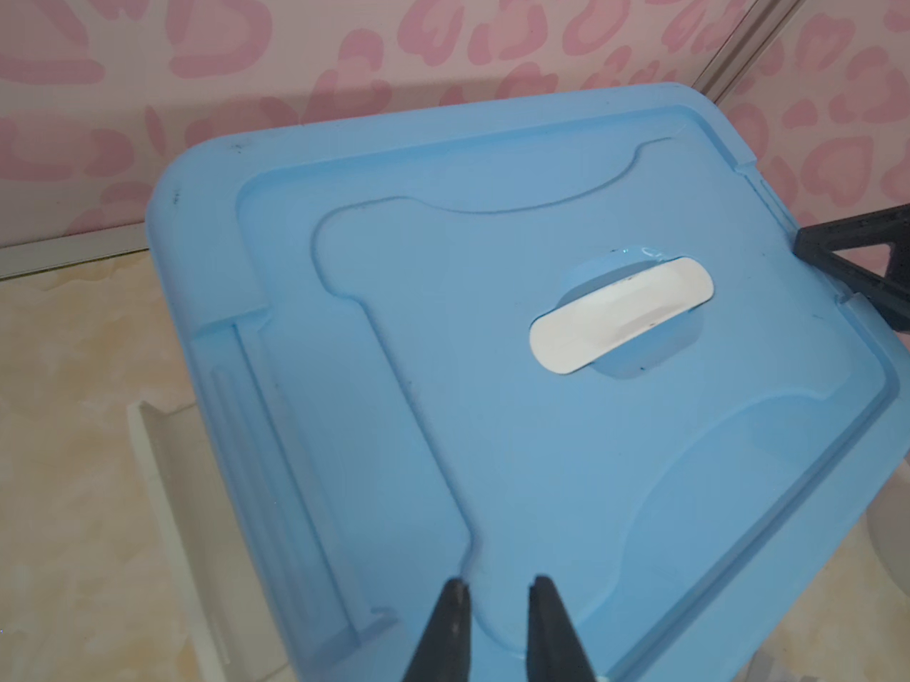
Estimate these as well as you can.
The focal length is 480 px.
Operator: What two moves in the plane normal to the approach direction would put the TCP in line with the blue lid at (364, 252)? (Unit: centimeters) Roughly is fine. Return JSON. Use signs: + is right and down.
Robot: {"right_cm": -5, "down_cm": -3}
Operator: Give the along-axis distance from the fingertip plane to the blue lid. (Unit: centimeters) Roughly is fine. Return JSON.
Robot: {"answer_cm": 11}
